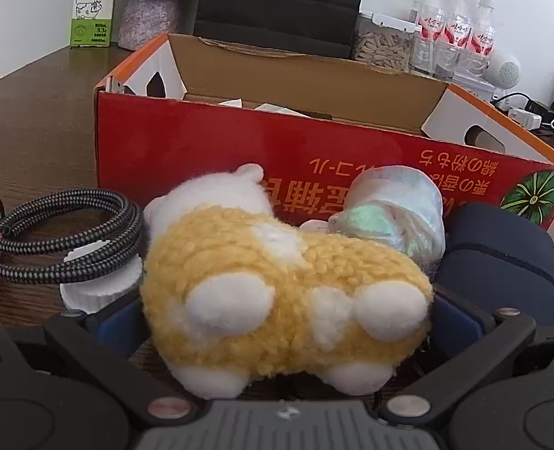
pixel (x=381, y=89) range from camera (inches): 17
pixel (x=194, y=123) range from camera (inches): 8
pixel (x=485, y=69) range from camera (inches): 28
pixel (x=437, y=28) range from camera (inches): 25
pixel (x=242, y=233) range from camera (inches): 5
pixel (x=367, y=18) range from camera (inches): 23
